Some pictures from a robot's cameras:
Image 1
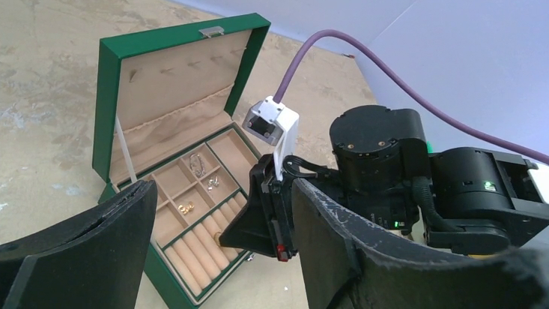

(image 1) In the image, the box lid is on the left.
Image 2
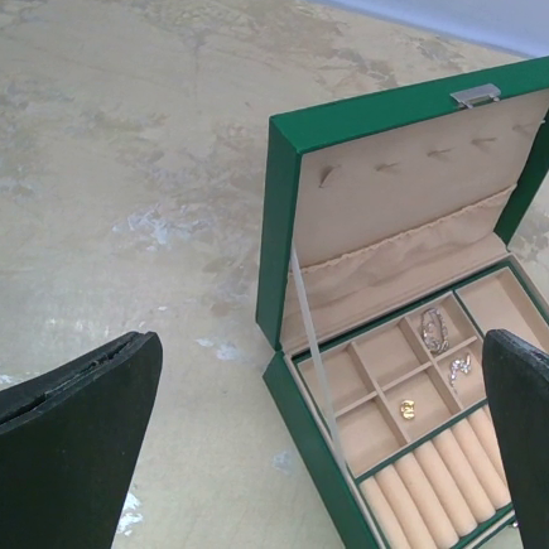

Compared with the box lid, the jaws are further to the left in the image.
